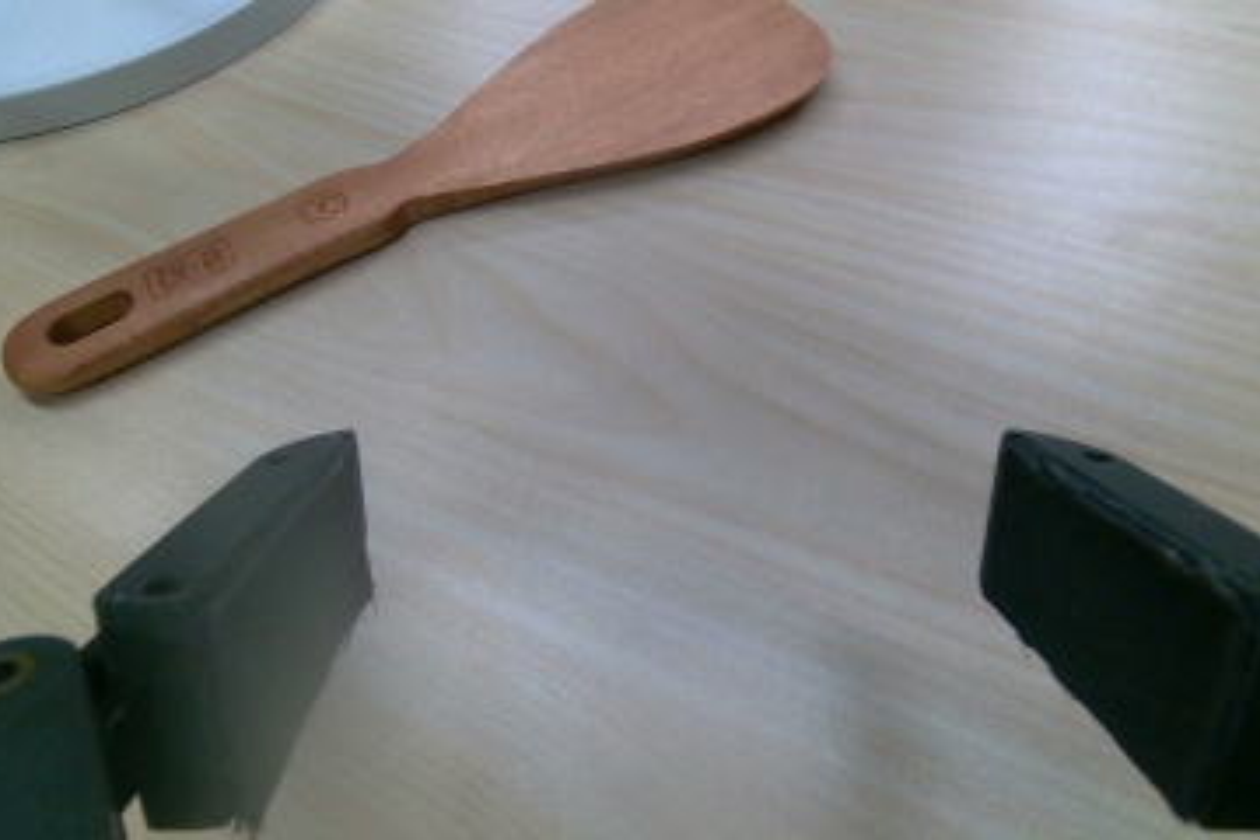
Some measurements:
Operator: Reading the photo left to right like a line of English text, do you come to the brown handle after or before the photo's centre?
Robot: before
Operator: Which way does the brown handle travel if it's shoved inward, toward the photo's middle, left or right?
Robot: right
